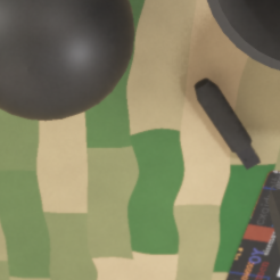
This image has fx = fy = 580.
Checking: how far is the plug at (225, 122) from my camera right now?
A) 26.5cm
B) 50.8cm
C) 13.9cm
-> A)
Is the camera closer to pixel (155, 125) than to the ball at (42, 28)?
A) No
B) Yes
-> A)
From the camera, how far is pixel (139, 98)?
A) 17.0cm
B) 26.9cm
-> B)
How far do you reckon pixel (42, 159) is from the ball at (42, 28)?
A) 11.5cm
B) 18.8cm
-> A)
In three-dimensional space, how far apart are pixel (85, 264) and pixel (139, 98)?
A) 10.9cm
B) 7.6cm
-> A)
